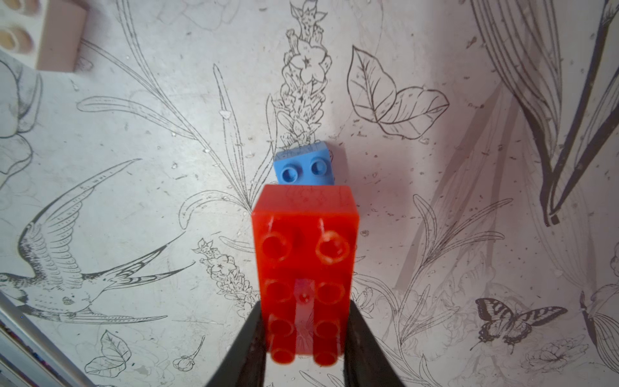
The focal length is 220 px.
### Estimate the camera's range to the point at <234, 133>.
About 13.2 centimeters

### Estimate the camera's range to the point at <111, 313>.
About 18.3 centimeters

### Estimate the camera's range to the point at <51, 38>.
About 10.0 centimeters

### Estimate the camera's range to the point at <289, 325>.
About 7.6 centimeters

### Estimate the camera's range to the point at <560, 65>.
About 12.4 centimeters

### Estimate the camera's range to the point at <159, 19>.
About 11.1 centimeters

